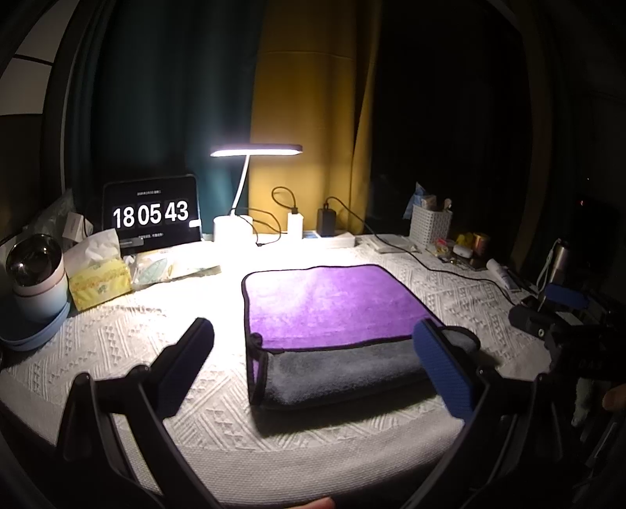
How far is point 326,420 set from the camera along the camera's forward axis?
7.61 inches

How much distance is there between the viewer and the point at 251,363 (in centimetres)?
25.0

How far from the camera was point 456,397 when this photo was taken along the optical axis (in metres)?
0.061

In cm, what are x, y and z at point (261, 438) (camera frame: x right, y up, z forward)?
(-4.6, -16.9, 16.7)

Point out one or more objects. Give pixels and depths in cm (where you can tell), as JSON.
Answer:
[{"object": "white textured tablecloth", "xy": [117, 352], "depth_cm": 21.2}, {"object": "round pot", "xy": [35, 274]}, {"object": "tissue pack", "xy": [98, 270]}, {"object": "towel", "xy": [333, 302], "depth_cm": 38.4}, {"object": "lit desk lamp", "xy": [254, 151], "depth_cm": 35.8}, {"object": "tablet clock", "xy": [151, 213], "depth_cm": 45.4}]

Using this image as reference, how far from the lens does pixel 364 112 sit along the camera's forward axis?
0.498 metres

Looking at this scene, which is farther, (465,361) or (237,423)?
(237,423)

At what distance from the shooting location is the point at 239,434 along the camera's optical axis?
16.8 centimetres

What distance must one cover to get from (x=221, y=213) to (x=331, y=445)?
538 millimetres

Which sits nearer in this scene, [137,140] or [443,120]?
[137,140]

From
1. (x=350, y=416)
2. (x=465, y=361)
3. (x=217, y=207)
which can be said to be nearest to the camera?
(x=465, y=361)

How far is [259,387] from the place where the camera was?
197mm

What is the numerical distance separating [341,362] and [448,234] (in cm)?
57.7

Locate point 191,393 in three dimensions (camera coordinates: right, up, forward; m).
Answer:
(-0.126, -0.148, 0.198)

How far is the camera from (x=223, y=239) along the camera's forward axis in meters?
0.518

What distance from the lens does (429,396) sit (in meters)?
0.214

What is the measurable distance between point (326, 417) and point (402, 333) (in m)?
0.174

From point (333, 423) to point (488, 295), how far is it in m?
0.429
